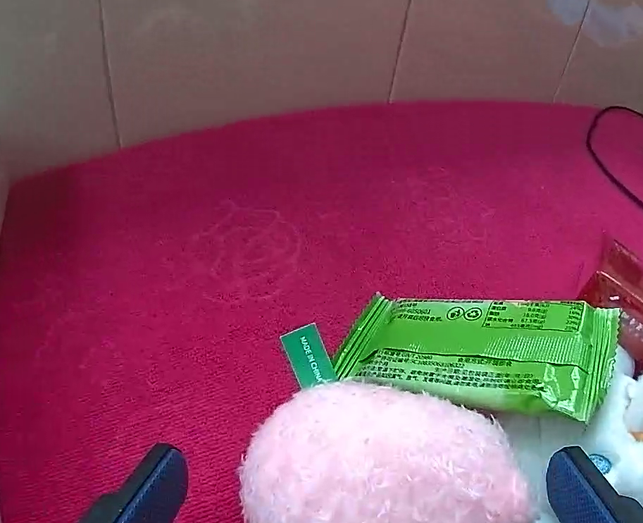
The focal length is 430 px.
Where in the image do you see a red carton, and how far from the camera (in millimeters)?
(632, 297), 134 millimeters

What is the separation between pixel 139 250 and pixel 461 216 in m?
0.162

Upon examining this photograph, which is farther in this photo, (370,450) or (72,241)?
(72,241)

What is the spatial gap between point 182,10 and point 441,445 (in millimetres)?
250

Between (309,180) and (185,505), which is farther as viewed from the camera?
(309,180)

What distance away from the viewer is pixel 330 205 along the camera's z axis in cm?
21.8

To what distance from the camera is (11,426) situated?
12.3cm

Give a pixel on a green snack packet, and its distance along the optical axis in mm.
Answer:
(484,353), 118 mm

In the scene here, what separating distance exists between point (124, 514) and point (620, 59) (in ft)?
1.810

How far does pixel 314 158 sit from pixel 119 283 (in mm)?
131

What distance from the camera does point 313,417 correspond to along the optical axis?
92mm

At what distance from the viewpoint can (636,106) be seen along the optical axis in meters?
0.433

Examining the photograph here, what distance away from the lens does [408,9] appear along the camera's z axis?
265 mm

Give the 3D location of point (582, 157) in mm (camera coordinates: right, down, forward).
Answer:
(209, -94, 304)

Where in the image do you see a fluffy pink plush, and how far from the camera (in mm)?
[379,501], 75 mm

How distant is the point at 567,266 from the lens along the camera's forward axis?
0.672ft

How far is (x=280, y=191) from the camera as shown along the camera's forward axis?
0.224 m

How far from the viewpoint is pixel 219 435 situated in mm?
131

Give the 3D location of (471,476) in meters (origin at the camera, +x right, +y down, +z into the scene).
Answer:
(0.031, 0.044, 0.077)

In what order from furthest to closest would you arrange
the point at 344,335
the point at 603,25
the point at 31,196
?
the point at 603,25 → the point at 31,196 → the point at 344,335
